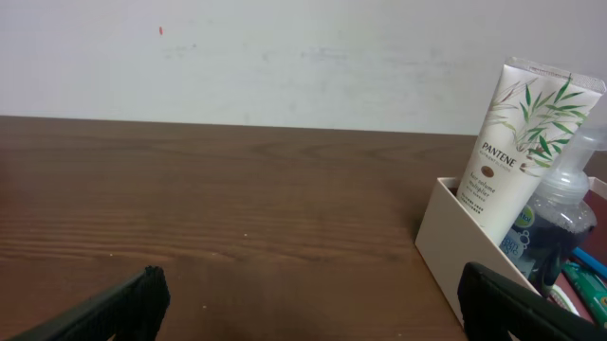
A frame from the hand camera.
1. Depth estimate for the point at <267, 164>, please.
Roughly 48.8cm
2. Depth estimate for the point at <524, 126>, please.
Roughly 23.3cm
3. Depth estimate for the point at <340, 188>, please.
Roughly 44.2cm
